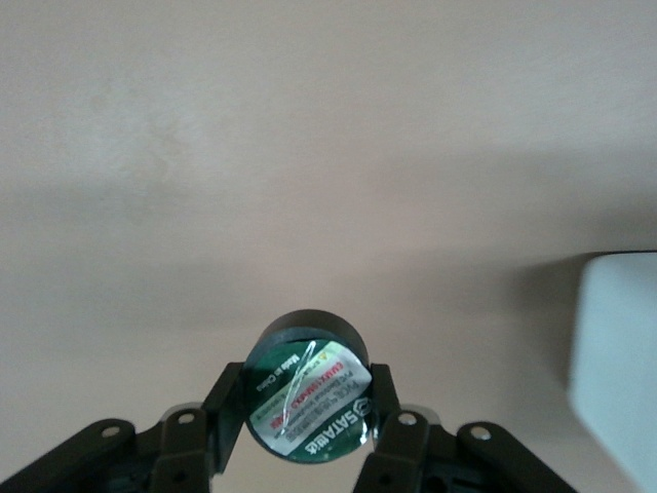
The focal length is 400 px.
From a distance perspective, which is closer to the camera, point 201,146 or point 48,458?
point 48,458

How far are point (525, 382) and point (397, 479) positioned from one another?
0.985ft

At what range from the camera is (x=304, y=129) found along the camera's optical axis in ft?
0.965

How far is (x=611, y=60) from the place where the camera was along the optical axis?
273 millimetres

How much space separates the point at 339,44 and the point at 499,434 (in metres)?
0.263

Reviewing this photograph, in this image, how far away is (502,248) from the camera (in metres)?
0.309

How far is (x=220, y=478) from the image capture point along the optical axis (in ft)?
1.233

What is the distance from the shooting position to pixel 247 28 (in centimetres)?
27.9

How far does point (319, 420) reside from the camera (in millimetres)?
143

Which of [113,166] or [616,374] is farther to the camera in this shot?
[113,166]

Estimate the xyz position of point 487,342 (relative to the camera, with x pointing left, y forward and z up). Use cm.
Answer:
(-12.9, 32.9, -7.6)

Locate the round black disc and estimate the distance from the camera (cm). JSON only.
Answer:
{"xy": [308, 396], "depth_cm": 14.1}

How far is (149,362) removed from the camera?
1.143ft

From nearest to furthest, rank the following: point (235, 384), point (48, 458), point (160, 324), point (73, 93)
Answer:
point (48, 458)
point (235, 384)
point (73, 93)
point (160, 324)

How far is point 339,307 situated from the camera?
1.074ft

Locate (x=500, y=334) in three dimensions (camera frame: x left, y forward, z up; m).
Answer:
(-0.139, 0.326, -0.069)

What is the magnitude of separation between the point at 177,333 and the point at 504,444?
11.72 inches

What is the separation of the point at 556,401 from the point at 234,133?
0.346m
